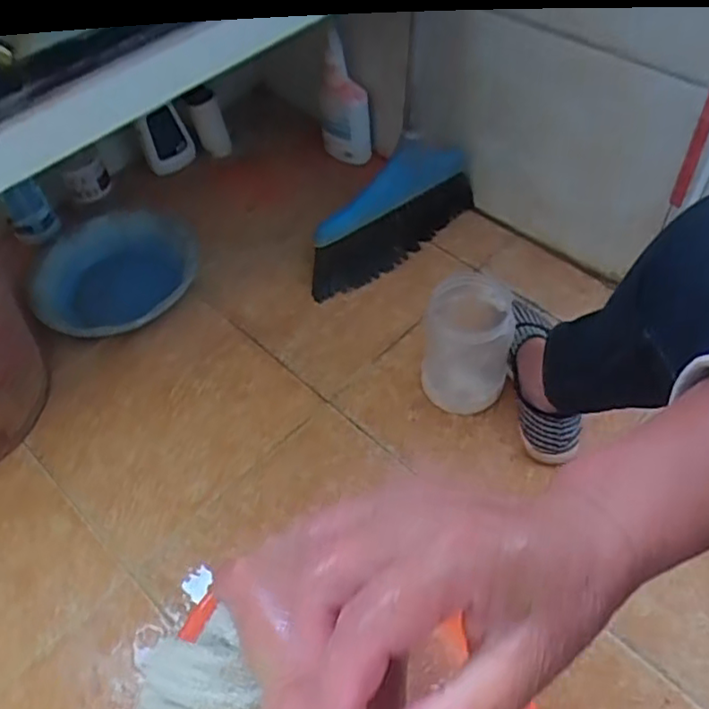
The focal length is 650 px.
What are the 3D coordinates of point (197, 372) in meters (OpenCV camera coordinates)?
(-0.205, 0.024, 0.846)

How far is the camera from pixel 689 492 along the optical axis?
9.22 inches

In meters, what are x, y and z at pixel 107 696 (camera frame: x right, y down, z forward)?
(-0.241, 0.334, 0.633)

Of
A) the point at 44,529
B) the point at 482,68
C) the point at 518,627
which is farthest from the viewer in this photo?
the point at 44,529

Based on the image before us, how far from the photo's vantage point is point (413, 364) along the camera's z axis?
0.844 m

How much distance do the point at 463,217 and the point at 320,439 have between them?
0.402 m

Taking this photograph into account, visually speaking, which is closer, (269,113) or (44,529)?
(44,529)

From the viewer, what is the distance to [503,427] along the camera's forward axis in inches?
30.94

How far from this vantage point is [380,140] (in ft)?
3.167

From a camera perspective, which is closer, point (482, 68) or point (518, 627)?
point (518, 627)

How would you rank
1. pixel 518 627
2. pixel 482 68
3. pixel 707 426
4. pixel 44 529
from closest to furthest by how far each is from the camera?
pixel 518 627 < pixel 707 426 < pixel 482 68 < pixel 44 529

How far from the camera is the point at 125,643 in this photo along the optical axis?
0.662m

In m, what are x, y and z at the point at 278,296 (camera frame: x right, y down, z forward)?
(-0.106, -0.081, 0.910)

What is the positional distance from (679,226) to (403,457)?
0.435 m

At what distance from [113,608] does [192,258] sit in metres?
0.466

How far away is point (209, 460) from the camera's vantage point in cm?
78.0

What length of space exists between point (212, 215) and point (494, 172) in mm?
444

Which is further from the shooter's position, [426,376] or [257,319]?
[257,319]

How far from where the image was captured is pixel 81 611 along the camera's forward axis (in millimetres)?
680

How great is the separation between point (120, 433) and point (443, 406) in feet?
1.319

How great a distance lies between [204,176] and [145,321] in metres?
0.295

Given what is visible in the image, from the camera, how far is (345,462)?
78.2cm

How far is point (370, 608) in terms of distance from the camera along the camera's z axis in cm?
19.1
